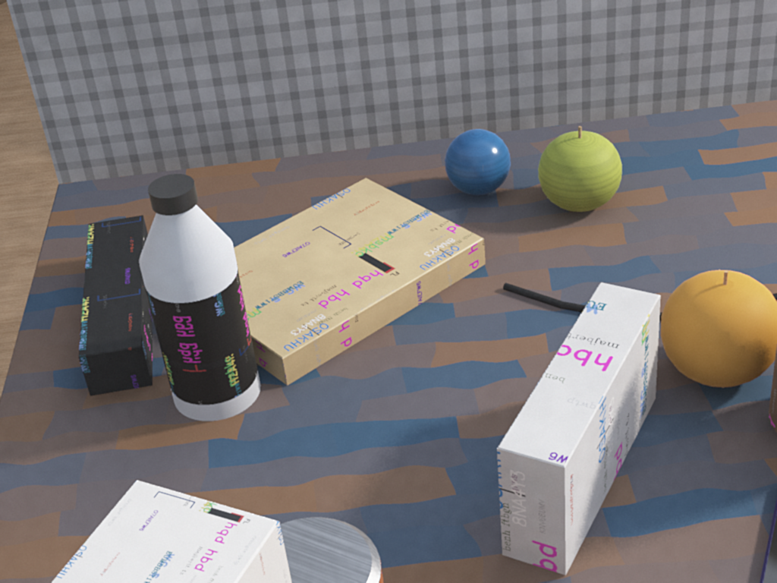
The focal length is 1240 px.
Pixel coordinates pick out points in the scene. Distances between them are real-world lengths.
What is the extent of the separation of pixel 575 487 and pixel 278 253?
370mm

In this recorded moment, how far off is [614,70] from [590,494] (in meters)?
0.563

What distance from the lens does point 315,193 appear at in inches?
43.72

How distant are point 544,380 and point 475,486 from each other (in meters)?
0.100

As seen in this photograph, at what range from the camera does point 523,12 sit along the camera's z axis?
45.14 inches

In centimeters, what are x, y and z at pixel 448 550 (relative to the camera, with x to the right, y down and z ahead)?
(3.6, 15.8, 75.7)

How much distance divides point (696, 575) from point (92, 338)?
0.451 meters

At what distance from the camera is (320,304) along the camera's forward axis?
0.930 metres

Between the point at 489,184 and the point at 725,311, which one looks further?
the point at 489,184

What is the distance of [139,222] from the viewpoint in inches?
40.33

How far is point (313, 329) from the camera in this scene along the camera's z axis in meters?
0.905

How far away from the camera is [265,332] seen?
0.908 meters

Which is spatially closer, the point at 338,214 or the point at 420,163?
the point at 338,214

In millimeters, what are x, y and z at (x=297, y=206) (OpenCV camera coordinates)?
(-81, -75, 1095)

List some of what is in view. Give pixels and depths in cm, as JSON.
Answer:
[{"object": "bottle", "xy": [197, 305], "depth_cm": 81.5}]

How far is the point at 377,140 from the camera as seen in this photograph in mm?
1212

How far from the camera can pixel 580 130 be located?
39.97 inches
